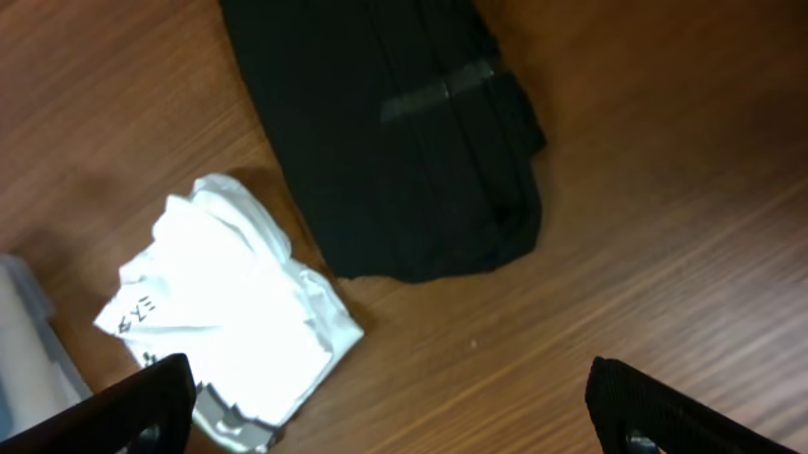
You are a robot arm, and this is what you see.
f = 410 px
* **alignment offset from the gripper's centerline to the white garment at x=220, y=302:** 135 mm left and 107 mm down
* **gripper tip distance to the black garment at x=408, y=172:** 199 mm
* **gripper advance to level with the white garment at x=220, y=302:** 180 mm
